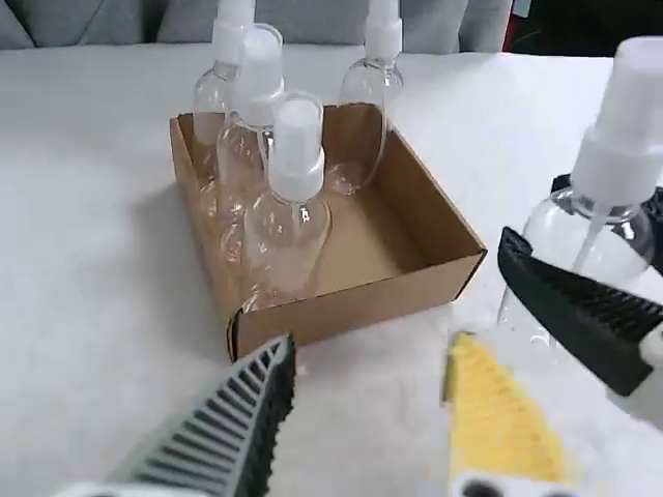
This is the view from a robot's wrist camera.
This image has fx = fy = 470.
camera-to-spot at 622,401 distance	14.2 cm
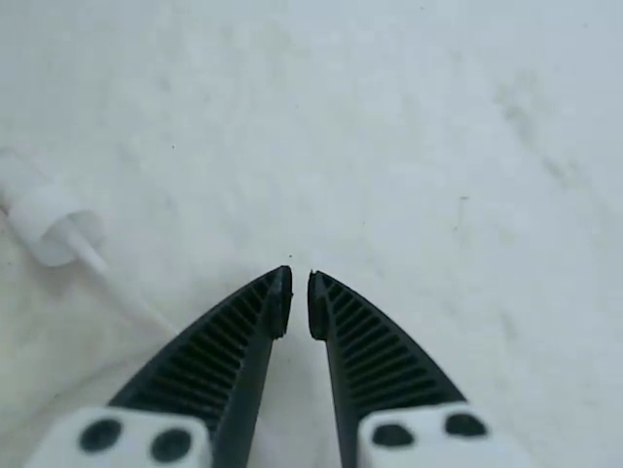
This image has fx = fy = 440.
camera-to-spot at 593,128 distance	17.4 cm
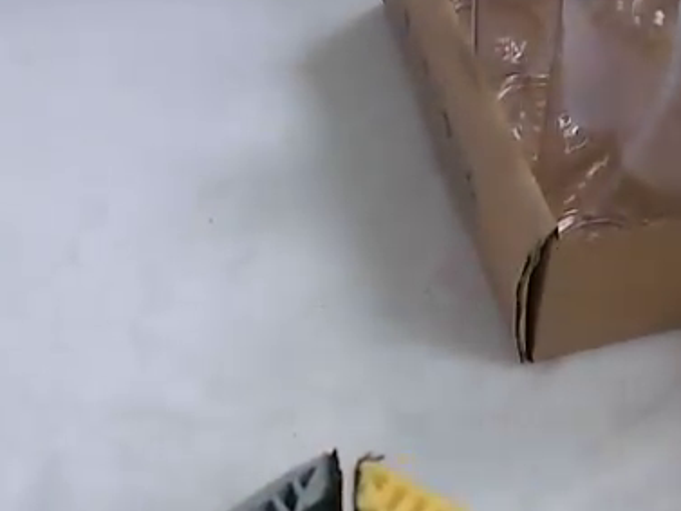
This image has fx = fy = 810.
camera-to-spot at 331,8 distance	32.0 cm
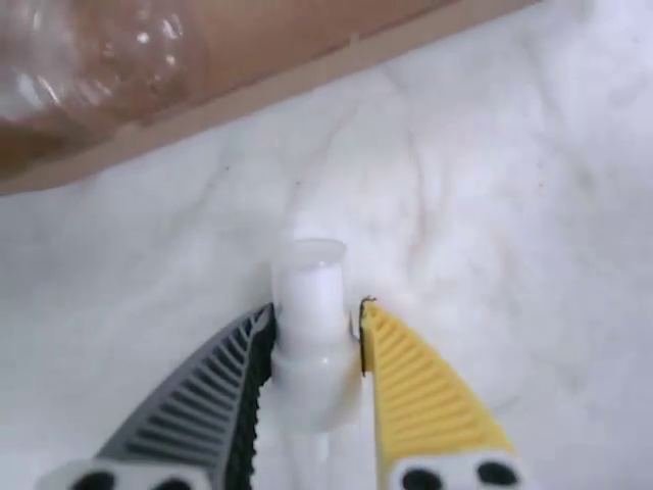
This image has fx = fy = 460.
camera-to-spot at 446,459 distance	7.6 cm
